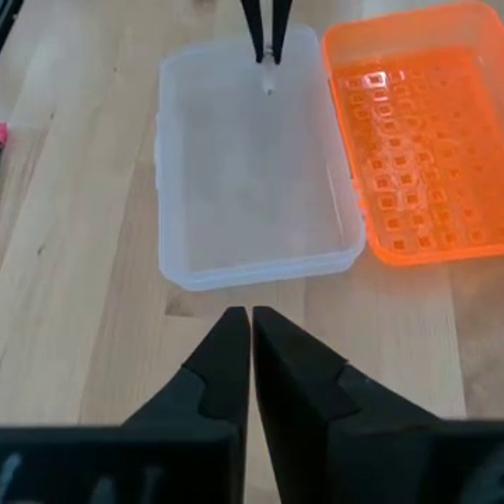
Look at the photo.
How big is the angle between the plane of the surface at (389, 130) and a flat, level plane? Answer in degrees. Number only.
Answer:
1
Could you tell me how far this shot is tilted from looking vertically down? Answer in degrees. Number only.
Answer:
27
